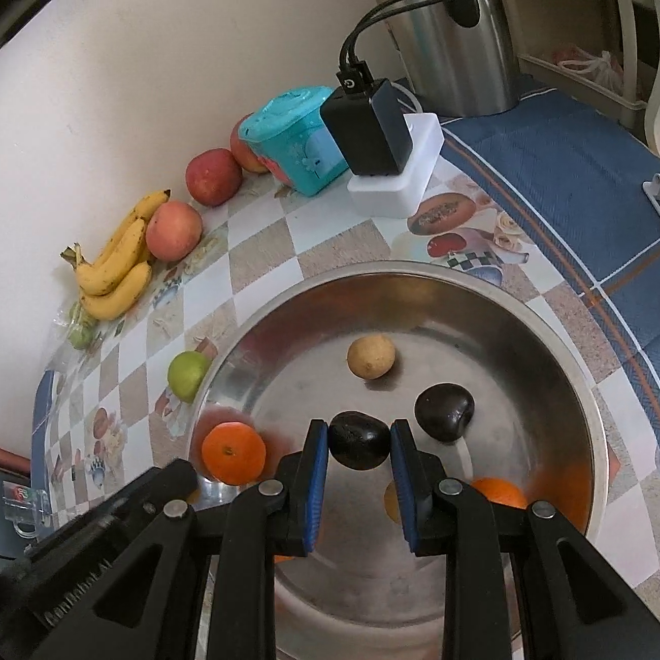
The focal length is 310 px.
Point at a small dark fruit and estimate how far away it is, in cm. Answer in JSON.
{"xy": [360, 446], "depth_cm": 11.2}
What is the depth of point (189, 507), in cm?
6.7
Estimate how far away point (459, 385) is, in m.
0.143
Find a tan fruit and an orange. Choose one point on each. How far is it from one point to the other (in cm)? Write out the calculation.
Tan fruit: at (371, 357), depth ≈ 16.2 cm
Orange: at (234, 453), depth ≈ 16.0 cm
Offset in the image plane ≈ 9.4 cm
Depth offset = 16.2 - 16.0 = 0.2 cm
Straight-line distance = sqrt(offset in the image plane^2 + depth offset^2) = sqrt(9.4^2 + 0.2^2) = 9.4 cm
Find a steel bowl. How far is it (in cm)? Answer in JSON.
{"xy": [550, 335], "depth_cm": 11.8}
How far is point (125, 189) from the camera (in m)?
0.320
